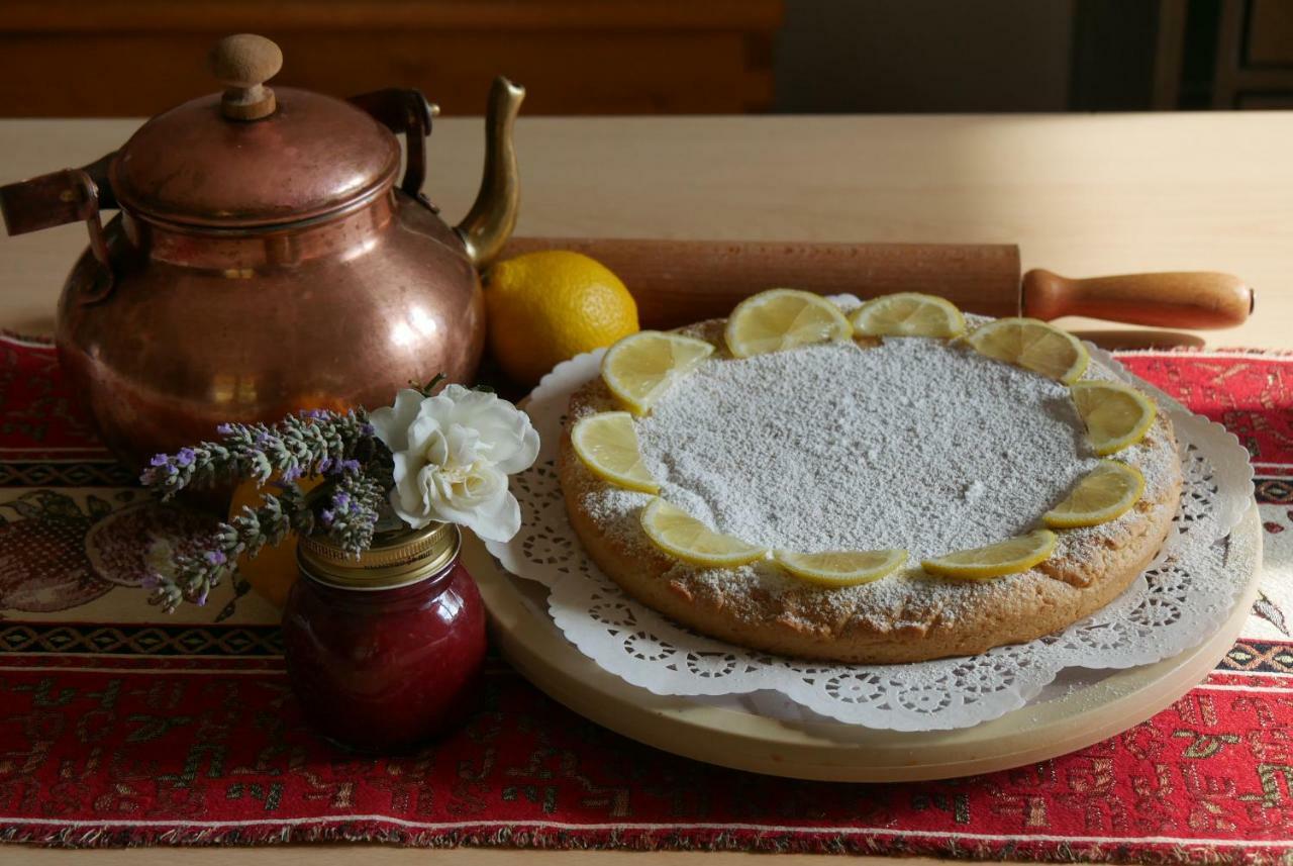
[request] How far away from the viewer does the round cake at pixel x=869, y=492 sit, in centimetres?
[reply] That's 89.2 cm.
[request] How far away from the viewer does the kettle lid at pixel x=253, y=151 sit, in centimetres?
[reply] That's 87.5 cm.
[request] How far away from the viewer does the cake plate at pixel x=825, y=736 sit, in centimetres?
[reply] That's 79.3 cm.
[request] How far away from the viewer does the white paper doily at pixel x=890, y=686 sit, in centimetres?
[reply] That's 80.7 cm.
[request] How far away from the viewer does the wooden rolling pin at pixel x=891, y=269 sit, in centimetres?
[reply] That's 106.7 cm.
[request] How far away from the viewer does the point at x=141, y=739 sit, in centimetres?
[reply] That's 83.9 cm.
